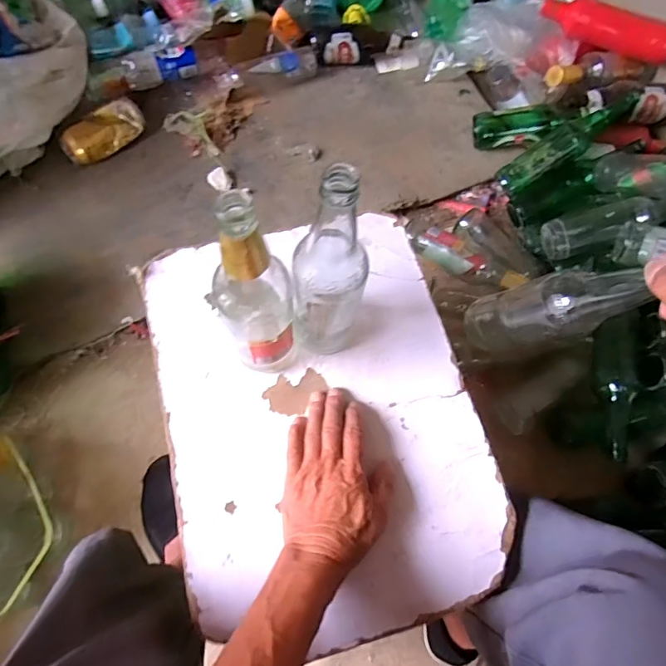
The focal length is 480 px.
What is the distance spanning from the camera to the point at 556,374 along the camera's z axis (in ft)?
2.558

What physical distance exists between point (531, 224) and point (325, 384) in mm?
570

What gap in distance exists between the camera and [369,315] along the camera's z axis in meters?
0.564

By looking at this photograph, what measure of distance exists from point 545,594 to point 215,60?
102.4 centimetres

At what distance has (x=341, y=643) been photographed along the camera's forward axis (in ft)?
1.442

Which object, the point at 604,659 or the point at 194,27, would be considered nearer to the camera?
the point at 604,659

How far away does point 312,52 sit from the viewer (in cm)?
98.7

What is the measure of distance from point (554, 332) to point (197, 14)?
0.944 metres

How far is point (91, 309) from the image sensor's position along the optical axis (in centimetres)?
83.2

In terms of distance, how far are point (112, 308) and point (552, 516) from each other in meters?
0.734

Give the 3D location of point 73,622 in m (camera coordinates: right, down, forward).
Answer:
(-0.211, 0.235, 0.391)

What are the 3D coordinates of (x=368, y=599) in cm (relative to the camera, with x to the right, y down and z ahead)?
(3.4, 25.3, 45.7)

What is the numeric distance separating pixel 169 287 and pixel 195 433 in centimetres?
17.6

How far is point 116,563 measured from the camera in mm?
478

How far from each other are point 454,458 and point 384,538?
111 mm

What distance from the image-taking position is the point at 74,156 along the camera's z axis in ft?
2.931

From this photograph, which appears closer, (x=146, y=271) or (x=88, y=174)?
(x=146, y=271)

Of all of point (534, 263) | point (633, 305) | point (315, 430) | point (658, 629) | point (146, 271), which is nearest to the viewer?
point (658, 629)

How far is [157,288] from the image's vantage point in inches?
22.13

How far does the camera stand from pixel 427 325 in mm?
565

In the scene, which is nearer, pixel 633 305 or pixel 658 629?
pixel 658 629

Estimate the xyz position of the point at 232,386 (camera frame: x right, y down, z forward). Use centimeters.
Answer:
(-11.2, 5.9, 53.1)

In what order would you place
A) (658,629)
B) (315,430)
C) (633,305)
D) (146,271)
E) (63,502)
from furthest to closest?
(63,502)
(146,271)
(315,430)
(633,305)
(658,629)
